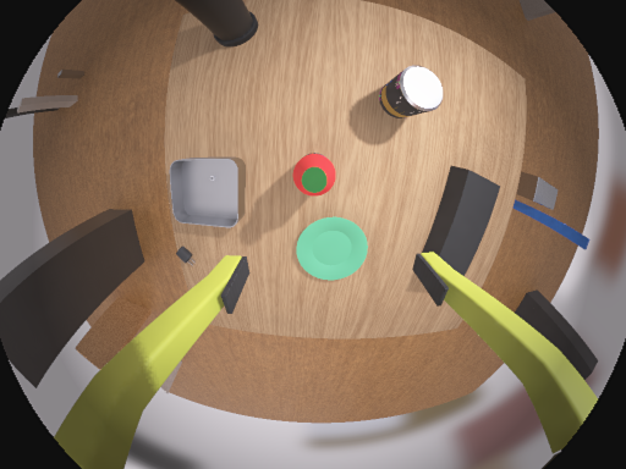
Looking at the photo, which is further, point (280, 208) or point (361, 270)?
point (361, 270)

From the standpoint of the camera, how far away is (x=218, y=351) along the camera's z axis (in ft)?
5.858

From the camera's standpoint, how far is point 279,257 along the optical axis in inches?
17.45

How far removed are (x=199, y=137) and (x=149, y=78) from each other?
1288 millimetres

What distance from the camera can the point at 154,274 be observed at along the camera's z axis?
138.7 cm

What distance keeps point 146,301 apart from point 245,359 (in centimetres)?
122.1

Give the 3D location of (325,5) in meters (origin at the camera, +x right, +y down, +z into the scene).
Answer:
(0.025, -0.453, 0.220)

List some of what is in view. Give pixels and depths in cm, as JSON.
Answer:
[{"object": "tray", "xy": [208, 193], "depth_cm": 38.1}, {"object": "bottle", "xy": [314, 175], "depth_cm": 23.0}, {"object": "charger", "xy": [185, 255], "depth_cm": 41.9}, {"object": "can", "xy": [411, 93], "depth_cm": 21.3}, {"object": "box", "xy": [461, 218], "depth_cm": 33.3}, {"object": "plate", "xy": [331, 248], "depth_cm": 42.9}]

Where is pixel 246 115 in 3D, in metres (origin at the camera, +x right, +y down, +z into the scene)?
(-0.124, -0.222, 0.323)

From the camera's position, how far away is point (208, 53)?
0.259 meters

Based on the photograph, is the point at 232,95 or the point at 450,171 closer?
the point at 232,95

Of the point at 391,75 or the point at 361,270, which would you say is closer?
the point at 391,75

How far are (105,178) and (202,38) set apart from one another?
5.536ft

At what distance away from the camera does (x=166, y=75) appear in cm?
78.0

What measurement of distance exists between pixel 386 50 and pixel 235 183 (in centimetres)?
40.4

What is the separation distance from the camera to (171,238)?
1245mm

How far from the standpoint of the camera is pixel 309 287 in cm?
47.7

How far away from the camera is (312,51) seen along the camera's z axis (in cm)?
27.1
